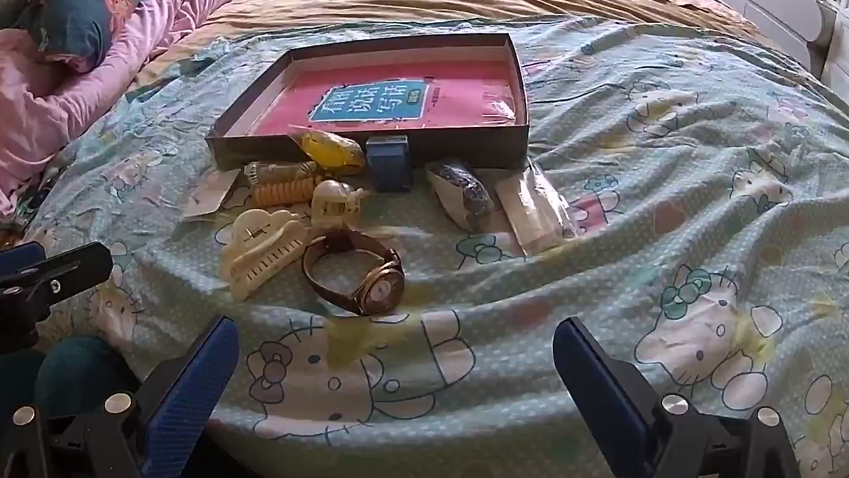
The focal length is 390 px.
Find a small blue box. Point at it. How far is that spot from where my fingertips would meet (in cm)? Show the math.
Where the fingertips would meet: at (398, 321), depth: about 12.9 cm
Small blue box: at (390, 169), depth: about 29.9 cm
Ahead = object depth - fingertip depth = 29.9 - 12.9 = 17.0 cm
Right of the fingertips: about -0.5 cm
Down from the fingertips: about -7.0 cm
Straight-line distance = sqrt(ahead^2 + right^2 + down^2) = sqrt(17.0^2 + (-0.5)^2 + (-7.0)^2) = 18.4 cm
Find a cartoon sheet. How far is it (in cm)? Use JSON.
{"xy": [721, 181], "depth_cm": 25.0}
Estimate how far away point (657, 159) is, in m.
0.286
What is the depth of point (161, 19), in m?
0.783
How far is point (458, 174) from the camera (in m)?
0.264
